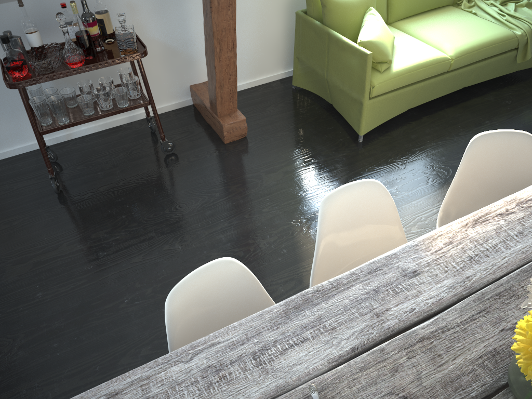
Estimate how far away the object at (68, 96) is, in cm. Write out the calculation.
Edges: (69, 86), (69, 107)
Actual size ≈ 12.7 cm
Size in pixels = 107 - 86 = 21 px
Focal length ≈ 460 px
Depth = focal length * actual size / size in pixels = 460 * 12.7 / 21 = 278.2 cm
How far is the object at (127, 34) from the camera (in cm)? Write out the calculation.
Edges: (120, 12), (130, 54)
Actual size ≈ 23.6 cm
Size in pixels = sqrt((130 - 120)^2 + (54 - 12)^2) = 43 px
Depth = focal length * actual size / size in pixels = 460 * 23.6 / 43 = 252.5 cm
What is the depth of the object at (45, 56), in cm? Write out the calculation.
Edges: (29, 58), (62, 58)
Actual size ≈ 17.8 cm
Size in pixels = 62 - 29 = 33 px
Depth = focal length * actual size / size in pixels = 460 * 17.8 / 33 = 248.1 cm
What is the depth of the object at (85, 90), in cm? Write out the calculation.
Edges: (87, 79), (94, 100)
Actual size ≈ 13.5 cm
Size in pixels = sqrt((94 - 87)^2 + (100 - 79)^2) = 22 px
Depth = focal length * actual size / size in pixels = 460 * 13.5 / 22 = 282.3 cm
